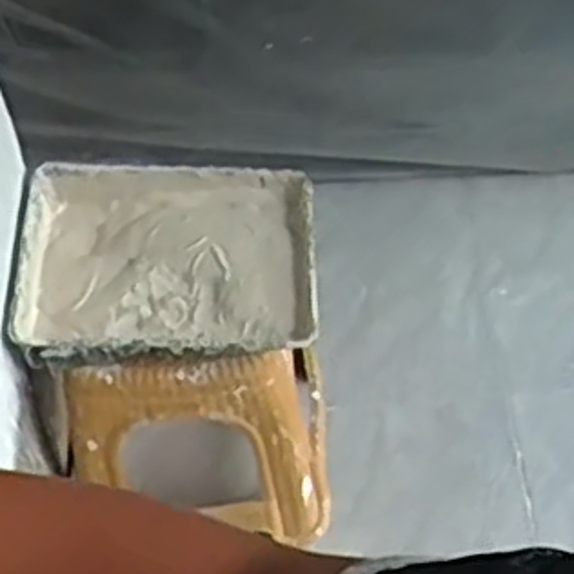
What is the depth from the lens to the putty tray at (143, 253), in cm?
135.0
